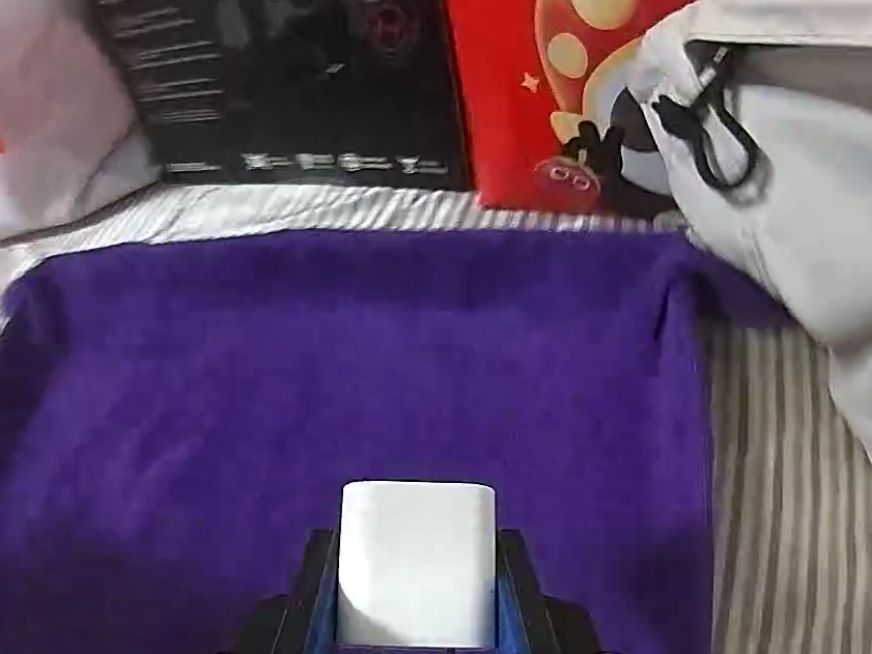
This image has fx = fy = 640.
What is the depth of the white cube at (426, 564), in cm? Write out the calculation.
Actual span ≈ 2.6 cm
Endpoints: (338, 563), (493, 565)
Span in pixels = sqrt((493 - 338)^2 + (565 - 563)^2) = 155 px
Depth = focal length * actual span / span in pixels = 640 * 2.6 / 155 = 10.7 cm
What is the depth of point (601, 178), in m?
0.275
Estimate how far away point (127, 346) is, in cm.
30.2
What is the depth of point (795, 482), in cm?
20.6
